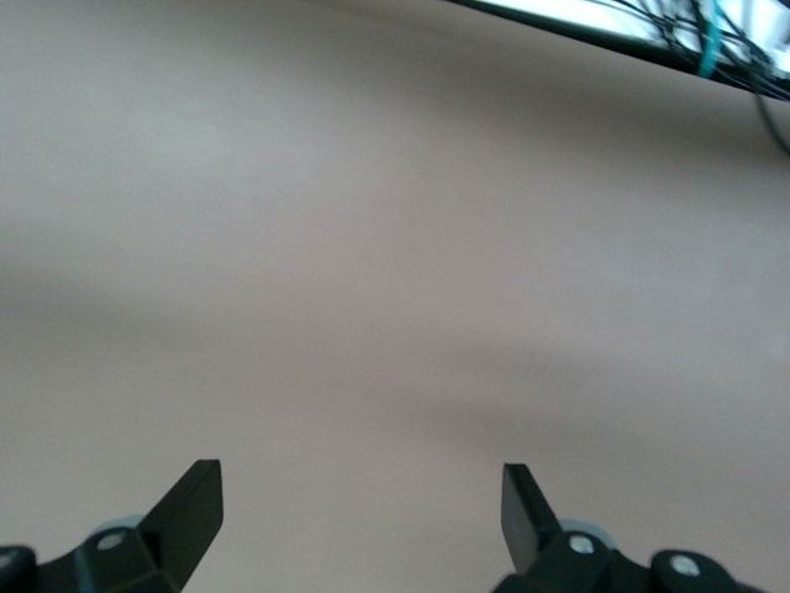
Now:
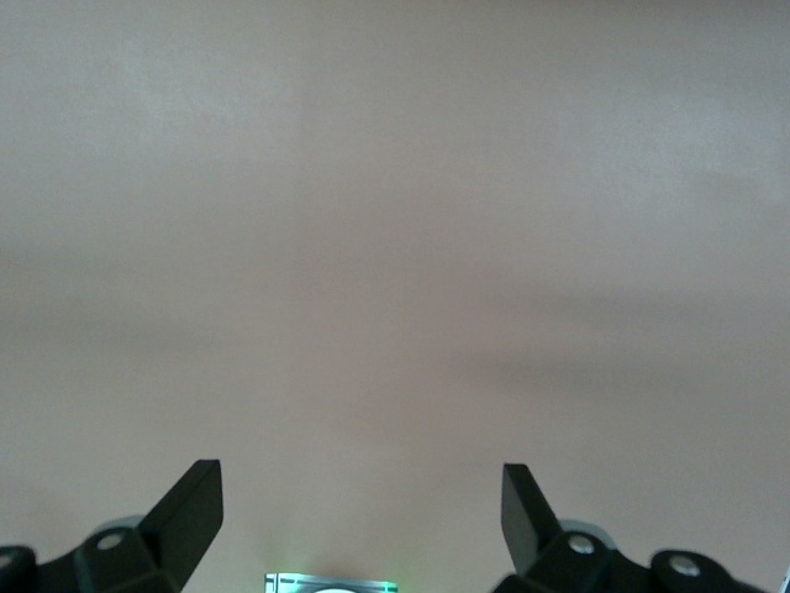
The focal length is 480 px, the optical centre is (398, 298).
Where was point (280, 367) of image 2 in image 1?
[333, 495]
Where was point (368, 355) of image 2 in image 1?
[425, 494]
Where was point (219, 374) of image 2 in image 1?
[267, 495]
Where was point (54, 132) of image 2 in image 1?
[156, 237]
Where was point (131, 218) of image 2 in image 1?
[212, 327]
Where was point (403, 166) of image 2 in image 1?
[490, 316]
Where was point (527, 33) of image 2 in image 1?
[624, 214]
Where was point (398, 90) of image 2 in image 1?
[497, 247]
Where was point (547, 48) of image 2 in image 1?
[641, 229]
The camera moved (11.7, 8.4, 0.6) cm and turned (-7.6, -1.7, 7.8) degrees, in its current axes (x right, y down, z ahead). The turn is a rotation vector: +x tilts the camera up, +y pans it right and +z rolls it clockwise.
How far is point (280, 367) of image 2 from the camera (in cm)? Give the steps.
In image 1: (333, 495)
Lens distortion: small
Corrected for the turn = (333, 495) rotated by (7.6, 1.7, -7.8) degrees = (372, 429)
Shift in x = 372 - 280 = 92 px
Pixels from centre = 372 - 398 = -26 px
Depth = (focal length × move right - pixels from centre × move ahead) / shift = (480 × 11.7 - (-26) × 0.6) / 92 = (5616 - (-15.6)) / 92 = 5631.6 / 92 = 61.2 cm
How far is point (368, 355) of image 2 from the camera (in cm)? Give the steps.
In image 1: (425, 494)
Lens distortion: small
Corrected for the turn = (425, 494) rotated by (7.6, 1.7, -7.8) degrees = (459, 418)
Shift in x = 459 - 368 = 91 px
Pixels from centre = 459 - 398 = 61 px
Depth = (focal length × move right - pixels from centre × move ahead) / shift = (480 × 11.7 - 61 × 0.6) / 91 = (5616 - 36.6) / 91 = 5579.4 / 91 = 61.3 cm
